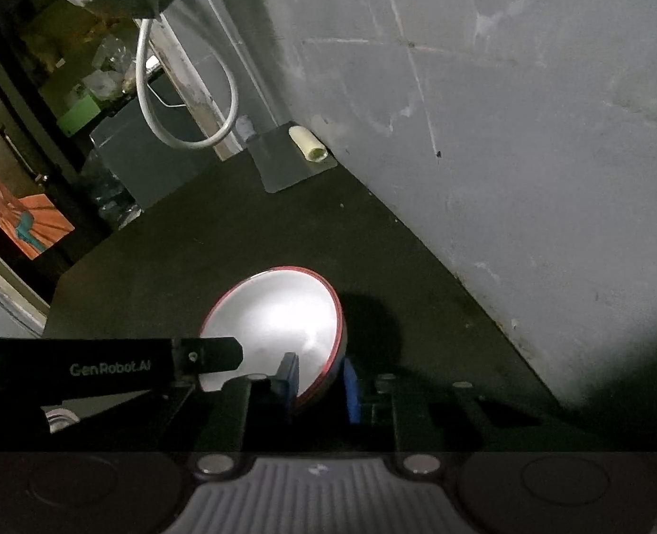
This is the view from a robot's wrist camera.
[request] Not the pixel distance, the real one: how far is pixel (417,128) from pixel (366,155)?
A) 0.06 m B) 0.11 m C) 0.03 m
[reply] B) 0.11 m
[request] So how far is pixel (43,175) from pixel (210,217)?
A) 1.43 m B) 2.98 m C) 0.69 m
[reply] A) 1.43 m
[request] I'd like the distance from the camera to pixel (164,76).
A) 0.26 m B) 0.48 m C) 0.89 m D) 0.14 m
[reply] C) 0.89 m
[request] What is the distance between the camera and pixel (210,217)?
A) 0.26 m B) 0.39 m
[reply] B) 0.39 m
[request] Pixel (366,155) and pixel (50,239): how much farther off is the second one?
A) 1.13 m B) 0.58 m C) 0.30 m
[reply] A) 1.13 m
[request] As seen in the photo, which lies farther from the camera: pixel (43,175) or pixel (502,310)?
A) pixel (502,310) B) pixel (43,175)
[reply] B) pixel (43,175)
[request] Tell me the distance from the viewpoint to pixel (417,128).
A) 0.30 m B) 0.16 m
[reply] B) 0.16 m
[request] What's the 3D distance pixel (502,310) to pixel (50,239)?
A) 1.17 m B) 1.97 m
[reply] B) 1.97 m
